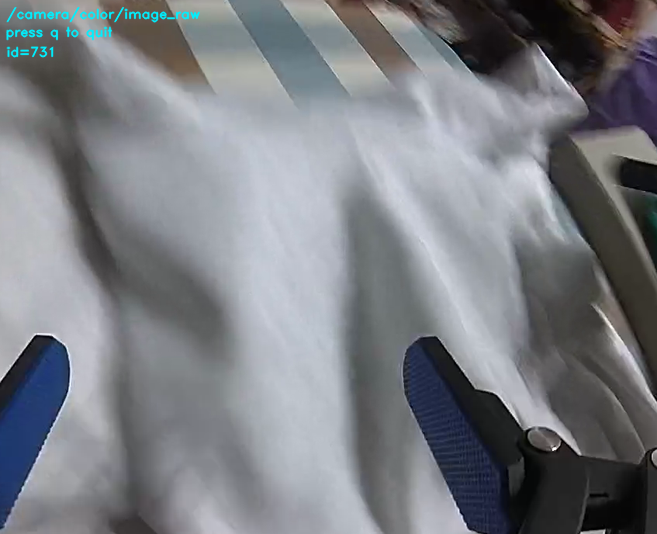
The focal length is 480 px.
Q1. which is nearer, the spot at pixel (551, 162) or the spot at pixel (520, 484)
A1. Out of the spot at pixel (551, 162) and the spot at pixel (520, 484), closest to the camera is the spot at pixel (520, 484).

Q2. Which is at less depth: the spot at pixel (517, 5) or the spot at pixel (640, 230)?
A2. For the spot at pixel (517, 5) versus the spot at pixel (640, 230), closer to the camera is the spot at pixel (640, 230).

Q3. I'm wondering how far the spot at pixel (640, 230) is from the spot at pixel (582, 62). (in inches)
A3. As the crow flies, the spot at pixel (582, 62) to the spot at pixel (640, 230) is 42.4 in.

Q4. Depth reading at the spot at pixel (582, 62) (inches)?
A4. The distance between the camera and the spot at pixel (582, 62) comes out to 48.4 in.

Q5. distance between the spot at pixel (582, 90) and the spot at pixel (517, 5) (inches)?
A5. The real-world distance between the spot at pixel (582, 90) and the spot at pixel (517, 5) is approximately 13.7 in.

